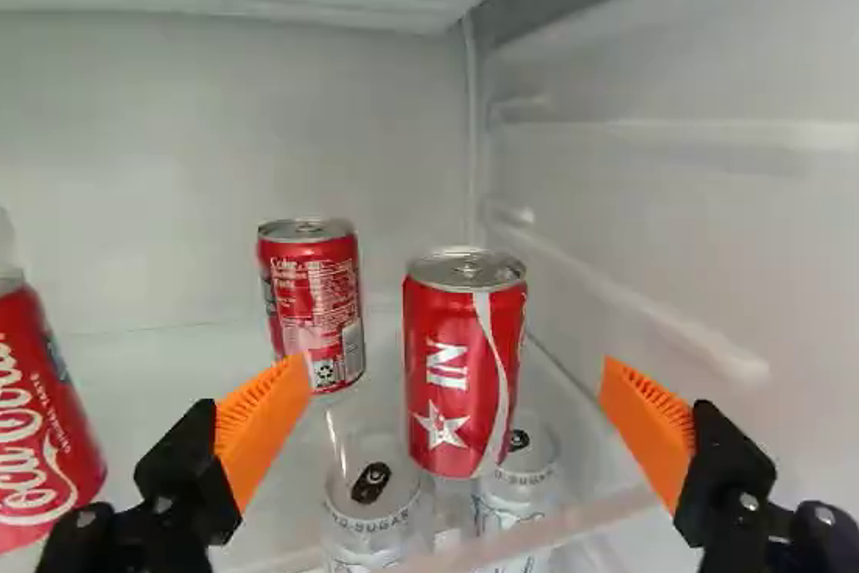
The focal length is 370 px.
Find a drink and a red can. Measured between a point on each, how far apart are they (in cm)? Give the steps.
Drink: pixel (308, 256), depth ≈ 20.2 cm
Red can: pixel (464, 291), depth ≈ 14.9 cm
Gap across the image ≈ 8.7 cm
Depth gap = 20.2 - 14.9 = 5.3 cm
Distance = √(gap across the image² + depth gap²) = √(8.7² + 5.3²) = 10.2 cm
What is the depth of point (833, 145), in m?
0.113
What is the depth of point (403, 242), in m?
0.366
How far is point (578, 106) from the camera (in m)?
0.224
